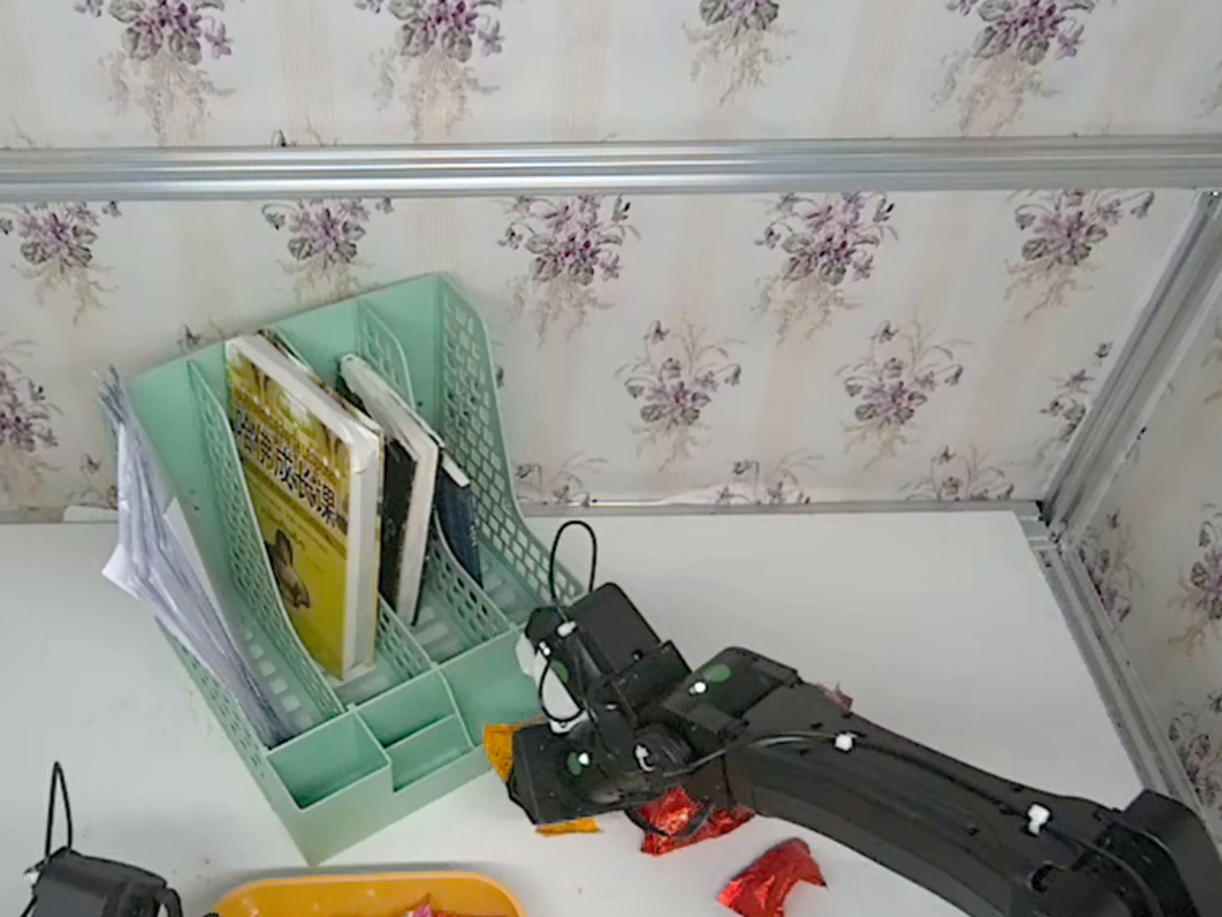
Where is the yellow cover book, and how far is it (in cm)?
(316, 464), 94.6 cm
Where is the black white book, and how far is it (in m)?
(408, 450), 0.983 m
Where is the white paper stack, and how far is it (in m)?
(149, 557), 0.796 m
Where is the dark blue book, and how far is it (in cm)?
(459, 528), 105.8 cm
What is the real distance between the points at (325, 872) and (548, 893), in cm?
18.2
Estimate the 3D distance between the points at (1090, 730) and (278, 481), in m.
0.77
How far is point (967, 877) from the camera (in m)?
0.52
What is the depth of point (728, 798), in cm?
63.6
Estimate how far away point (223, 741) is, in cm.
105.3
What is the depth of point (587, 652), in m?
0.71
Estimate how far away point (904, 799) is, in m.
0.55
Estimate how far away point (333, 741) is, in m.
0.97
